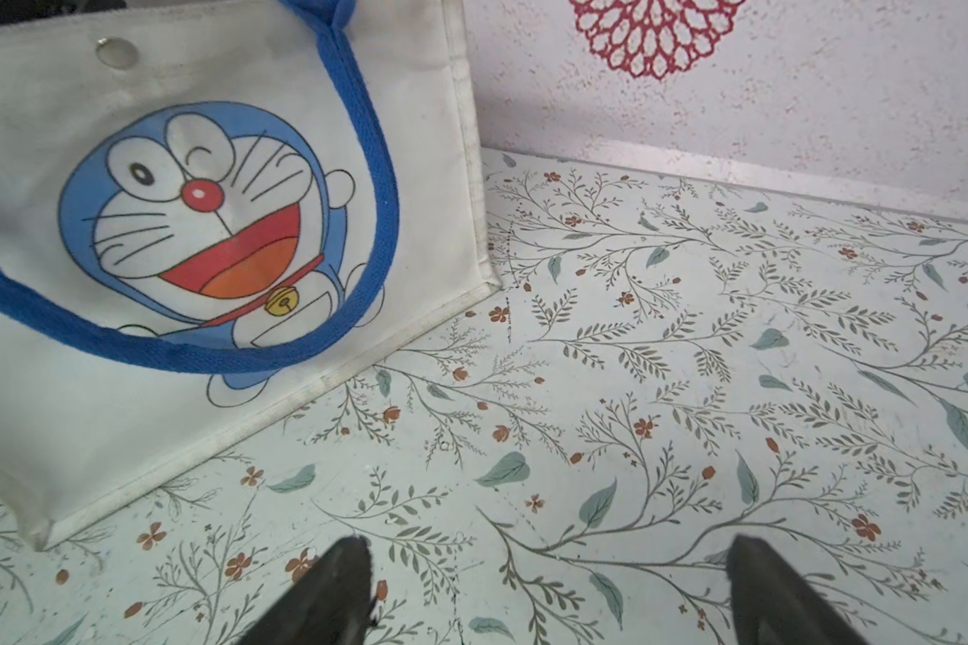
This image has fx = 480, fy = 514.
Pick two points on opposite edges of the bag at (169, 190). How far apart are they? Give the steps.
Physical size: about 24.0 cm
Opposite edges: (103, 13), (259, 428)
Size in pixels = sqrt((259 - 103)^2 + (428 - 13)^2) = 443 px
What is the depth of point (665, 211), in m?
0.490
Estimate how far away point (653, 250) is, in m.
0.450
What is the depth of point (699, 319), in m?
0.394
